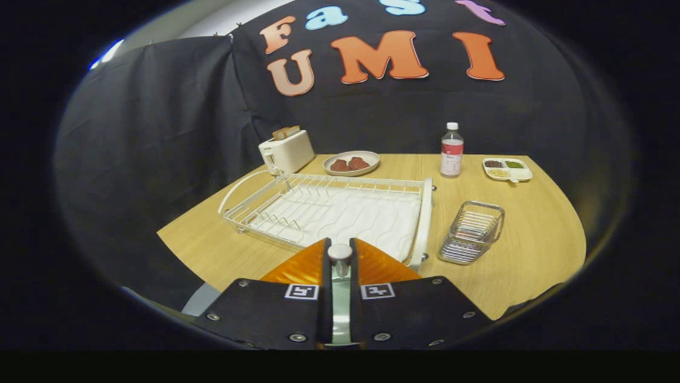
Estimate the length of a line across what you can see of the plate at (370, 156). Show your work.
True size ≈ 21.0 cm
Edges: (323, 163), (379, 163)
Apparent size = 379 − 323 = 56 px
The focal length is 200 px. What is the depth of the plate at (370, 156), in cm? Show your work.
Depth = focal length × true size ÷ apparent size = 200 × 21.0 ÷ 56 = 75.0 cm
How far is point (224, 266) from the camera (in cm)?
32.3
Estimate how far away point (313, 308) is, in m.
0.060
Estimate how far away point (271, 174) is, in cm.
80.8
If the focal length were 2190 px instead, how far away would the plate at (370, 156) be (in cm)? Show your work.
Depth = focal length × true size ÷ apparent size = 2190 × 21.0 ÷ 56 = 821.2 cm
